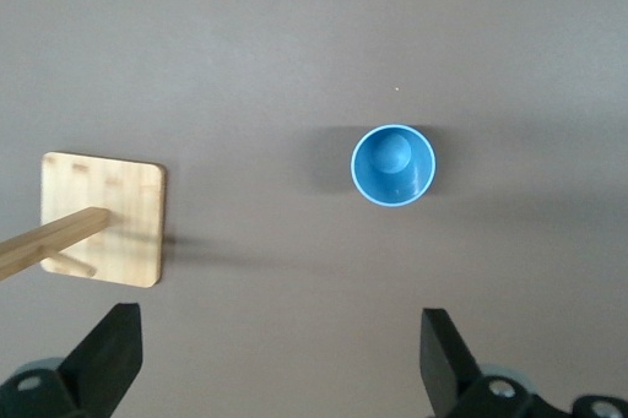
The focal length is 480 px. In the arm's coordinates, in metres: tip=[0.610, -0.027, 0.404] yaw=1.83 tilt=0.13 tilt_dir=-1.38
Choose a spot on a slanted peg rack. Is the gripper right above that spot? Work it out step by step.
Slanted peg rack: at (1, 261)
Where the gripper would land: (349, 179)
Error right in the image ≈ -0.300 m
Error up in the image ≈ -0.049 m
Image right, in the arm's axes = (cos(yaw), sin(yaw)) = (cos(1.83), sin(1.83)) = (-0.256, 0.967)
Image up, in the arm's axes = (-sin(yaw), cos(yaw)) = (-0.967, -0.256)
Move = error right * image right + error up * image up = -0.300 * (-0.256, 0.967) + (-0.049) * (-0.967, -0.256) = (0.124, -0.278) m
New position = tip + move = (0.610, -0.027) + (0.124, -0.278) = (0.734, -0.305) m
Length of the move = sqrt(0.124^2 + (-0.278)^2) = 0.304 m
Lined up (within 0.02 m)? 0.304 >= 0.02, so no
